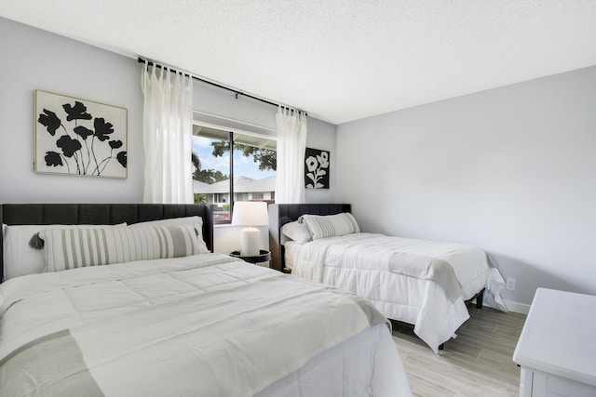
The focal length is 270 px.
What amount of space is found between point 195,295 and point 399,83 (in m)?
2.84

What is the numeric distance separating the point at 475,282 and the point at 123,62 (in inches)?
152

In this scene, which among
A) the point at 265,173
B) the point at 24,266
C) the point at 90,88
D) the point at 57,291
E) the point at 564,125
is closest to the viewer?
the point at 57,291

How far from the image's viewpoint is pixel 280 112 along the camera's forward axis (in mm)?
3680

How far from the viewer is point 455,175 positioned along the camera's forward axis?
335cm

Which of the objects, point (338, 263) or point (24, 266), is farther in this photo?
point (338, 263)

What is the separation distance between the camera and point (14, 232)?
1719 mm

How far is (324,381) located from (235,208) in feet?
7.13

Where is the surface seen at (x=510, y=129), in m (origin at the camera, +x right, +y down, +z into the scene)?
(2.33, -0.76, 2.97)

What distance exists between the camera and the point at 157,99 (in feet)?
8.39

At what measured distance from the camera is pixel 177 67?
2.62 metres

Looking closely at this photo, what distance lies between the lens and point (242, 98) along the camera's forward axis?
10.9 feet

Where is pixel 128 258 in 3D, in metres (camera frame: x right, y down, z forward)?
(-1.17, 0.42, 1.87)

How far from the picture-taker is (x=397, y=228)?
3.88 meters

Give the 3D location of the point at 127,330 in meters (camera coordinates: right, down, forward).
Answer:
(-0.60, 0.46, 0.95)

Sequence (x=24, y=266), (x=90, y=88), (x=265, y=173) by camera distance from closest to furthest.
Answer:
1. (x=24, y=266)
2. (x=90, y=88)
3. (x=265, y=173)

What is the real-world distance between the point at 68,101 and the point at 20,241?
1.12m

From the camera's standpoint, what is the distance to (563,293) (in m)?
1.52

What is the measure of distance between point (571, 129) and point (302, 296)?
125 inches

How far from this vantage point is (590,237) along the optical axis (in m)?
2.55

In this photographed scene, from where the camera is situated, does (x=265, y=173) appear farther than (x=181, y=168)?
Yes

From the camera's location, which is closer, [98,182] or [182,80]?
[98,182]

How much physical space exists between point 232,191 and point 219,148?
0.54m
